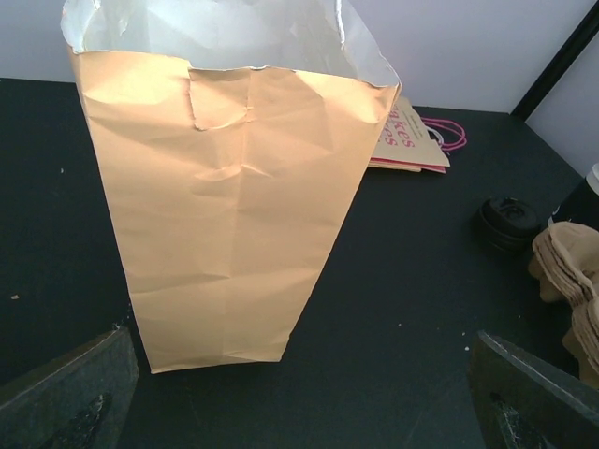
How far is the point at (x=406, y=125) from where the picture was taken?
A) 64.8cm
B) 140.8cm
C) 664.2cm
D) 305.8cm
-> A)
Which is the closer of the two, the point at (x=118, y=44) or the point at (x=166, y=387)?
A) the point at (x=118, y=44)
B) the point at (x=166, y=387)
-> A)
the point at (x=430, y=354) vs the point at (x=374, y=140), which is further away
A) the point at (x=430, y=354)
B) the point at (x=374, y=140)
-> A)
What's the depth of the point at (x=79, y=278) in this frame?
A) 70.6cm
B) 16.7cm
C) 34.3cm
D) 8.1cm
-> C)
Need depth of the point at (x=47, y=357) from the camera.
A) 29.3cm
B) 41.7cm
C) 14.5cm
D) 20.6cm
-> A)
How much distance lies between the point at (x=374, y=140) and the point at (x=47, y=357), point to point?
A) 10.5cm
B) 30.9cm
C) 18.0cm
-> B)
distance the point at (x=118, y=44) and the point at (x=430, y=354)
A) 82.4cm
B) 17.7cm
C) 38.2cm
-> C)
